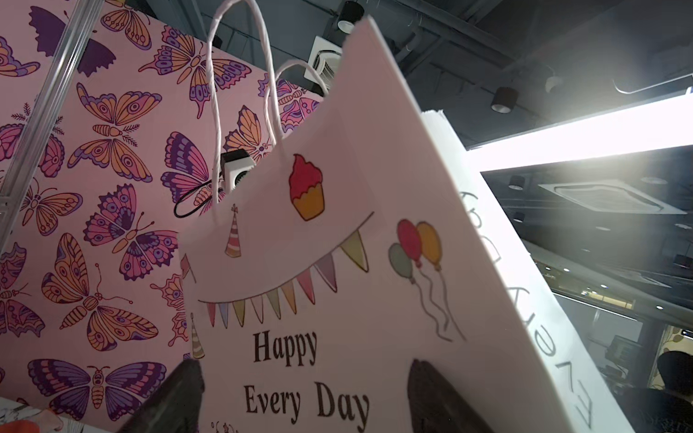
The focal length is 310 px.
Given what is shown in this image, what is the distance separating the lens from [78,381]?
2.325 feet

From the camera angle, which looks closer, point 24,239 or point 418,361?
point 418,361

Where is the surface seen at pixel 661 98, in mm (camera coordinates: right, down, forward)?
(391, -141, 437)

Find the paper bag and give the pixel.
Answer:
(335, 313)

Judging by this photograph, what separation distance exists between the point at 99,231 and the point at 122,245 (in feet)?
0.207

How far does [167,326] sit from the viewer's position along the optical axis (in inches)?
29.71

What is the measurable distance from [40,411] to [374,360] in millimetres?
961

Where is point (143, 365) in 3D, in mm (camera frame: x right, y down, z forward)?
(-515, 353, 745)

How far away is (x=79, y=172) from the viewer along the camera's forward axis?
2.255 ft

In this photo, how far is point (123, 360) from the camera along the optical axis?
28.81 inches

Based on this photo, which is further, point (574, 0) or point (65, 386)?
point (574, 0)

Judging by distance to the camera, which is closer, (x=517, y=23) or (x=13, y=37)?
(x=13, y=37)

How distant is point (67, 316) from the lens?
2.283 feet

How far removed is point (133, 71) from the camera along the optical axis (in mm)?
707

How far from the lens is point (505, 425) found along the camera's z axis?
81 millimetres

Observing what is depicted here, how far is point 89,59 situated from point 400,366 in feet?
3.163

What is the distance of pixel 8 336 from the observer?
665mm

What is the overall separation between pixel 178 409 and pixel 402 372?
0.062m
